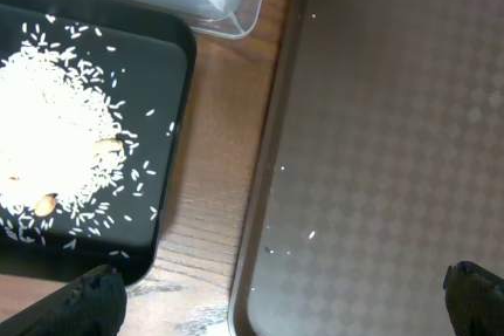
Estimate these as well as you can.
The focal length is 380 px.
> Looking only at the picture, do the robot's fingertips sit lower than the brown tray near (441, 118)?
yes
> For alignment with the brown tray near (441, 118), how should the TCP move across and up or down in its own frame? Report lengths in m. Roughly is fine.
right: 0.14, down: 0.05
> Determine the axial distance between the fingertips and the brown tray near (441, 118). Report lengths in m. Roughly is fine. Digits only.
0.23
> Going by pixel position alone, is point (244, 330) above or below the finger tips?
below
